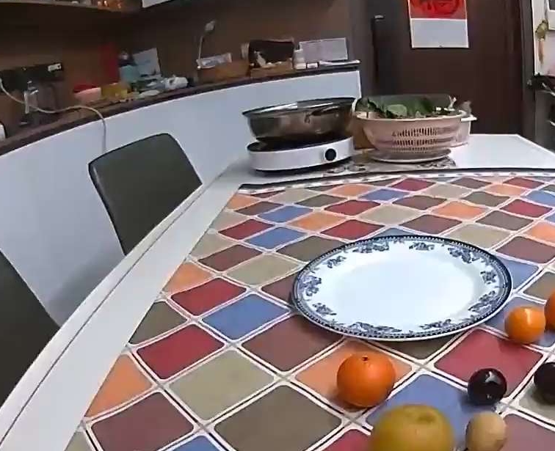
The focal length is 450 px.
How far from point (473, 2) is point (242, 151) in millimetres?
1546

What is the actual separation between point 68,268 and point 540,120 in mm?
2322

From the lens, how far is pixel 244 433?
0.284m

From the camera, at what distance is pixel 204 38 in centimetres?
230.5

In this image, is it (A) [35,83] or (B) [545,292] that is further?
(A) [35,83]

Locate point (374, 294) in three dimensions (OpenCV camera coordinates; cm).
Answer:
(9.5, 6.7, 43.0)

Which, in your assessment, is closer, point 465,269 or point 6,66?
point 465,269

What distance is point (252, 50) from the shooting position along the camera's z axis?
2.251 meters

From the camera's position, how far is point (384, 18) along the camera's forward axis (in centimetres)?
232.4

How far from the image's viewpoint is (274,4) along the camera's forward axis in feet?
7.238

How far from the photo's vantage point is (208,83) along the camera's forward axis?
224.4cm

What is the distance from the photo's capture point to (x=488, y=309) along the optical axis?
35.0cm

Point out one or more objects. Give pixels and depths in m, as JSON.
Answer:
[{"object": "basket", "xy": [414, 133], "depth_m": 0.904}, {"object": "pot", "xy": [299, 119], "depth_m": 0.953}, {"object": "plate", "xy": [399, 290], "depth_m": 0.429}]

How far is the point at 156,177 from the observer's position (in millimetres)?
1104

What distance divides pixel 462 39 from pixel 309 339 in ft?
8.032

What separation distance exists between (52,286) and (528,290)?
1.156 meters

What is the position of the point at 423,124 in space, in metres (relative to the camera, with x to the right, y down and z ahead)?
(0.289, -0.217, 0.881)

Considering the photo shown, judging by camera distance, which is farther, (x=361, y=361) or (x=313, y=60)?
(x=313, y=60)
